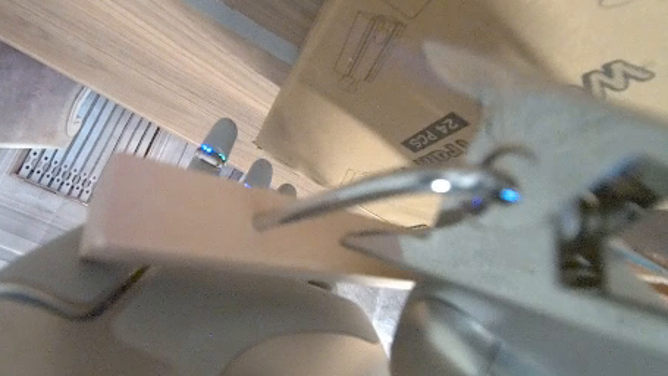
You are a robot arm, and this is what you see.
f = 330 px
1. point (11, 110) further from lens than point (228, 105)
yes
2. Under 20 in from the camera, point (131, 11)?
yes
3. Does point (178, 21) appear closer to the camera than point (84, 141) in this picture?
yes
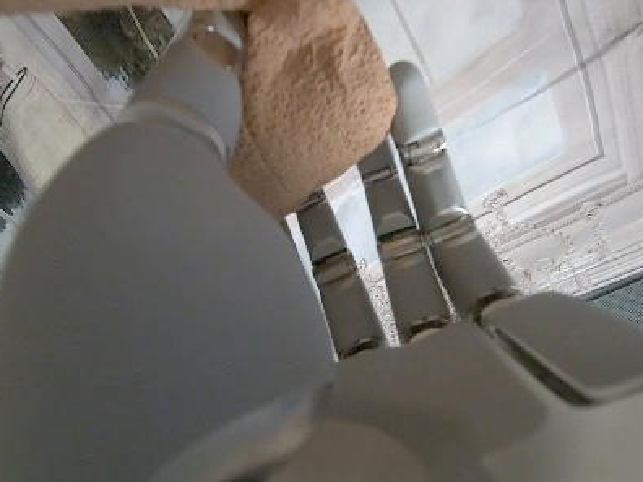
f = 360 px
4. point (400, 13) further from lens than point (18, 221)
no
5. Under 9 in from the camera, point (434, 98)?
no
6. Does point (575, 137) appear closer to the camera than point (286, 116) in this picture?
no
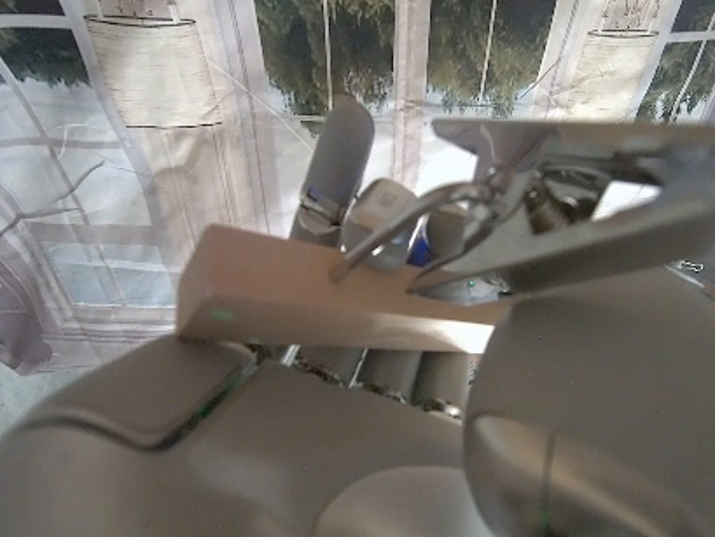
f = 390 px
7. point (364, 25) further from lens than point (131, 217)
no
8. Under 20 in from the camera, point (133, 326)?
no
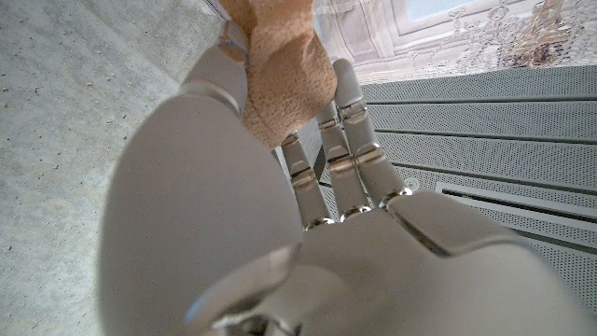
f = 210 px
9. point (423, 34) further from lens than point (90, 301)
no
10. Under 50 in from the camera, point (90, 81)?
yes
